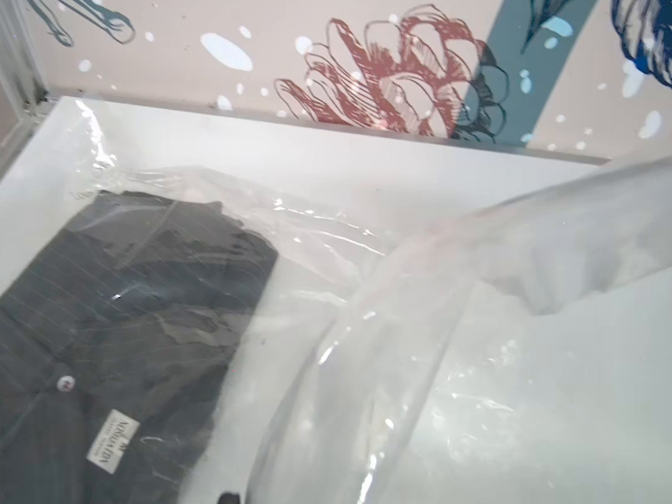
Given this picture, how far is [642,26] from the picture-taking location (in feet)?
1.62

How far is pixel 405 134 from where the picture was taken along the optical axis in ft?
1.81

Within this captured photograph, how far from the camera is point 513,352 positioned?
365 millimetres

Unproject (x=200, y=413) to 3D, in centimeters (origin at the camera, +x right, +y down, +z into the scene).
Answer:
(-9.9, 11.0, 28.0)

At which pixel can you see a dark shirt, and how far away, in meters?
(64, 373), 0.270 meters

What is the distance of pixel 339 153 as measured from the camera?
0.48m

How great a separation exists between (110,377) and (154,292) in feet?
0.25

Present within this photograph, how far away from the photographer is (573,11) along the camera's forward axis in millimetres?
478

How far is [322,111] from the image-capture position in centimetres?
53.0

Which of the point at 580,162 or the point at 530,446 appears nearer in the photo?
the point at 530,446

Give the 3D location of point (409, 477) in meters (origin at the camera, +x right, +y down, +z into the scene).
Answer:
(0.045, 0.142, 0.289)

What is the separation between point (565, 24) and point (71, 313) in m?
0.54

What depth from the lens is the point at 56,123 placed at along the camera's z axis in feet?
1.41

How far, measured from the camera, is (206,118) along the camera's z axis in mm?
479

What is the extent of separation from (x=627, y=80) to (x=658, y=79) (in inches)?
1.11

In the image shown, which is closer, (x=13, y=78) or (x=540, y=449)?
(x=540, y=449)

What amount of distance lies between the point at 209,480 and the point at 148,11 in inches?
18.03
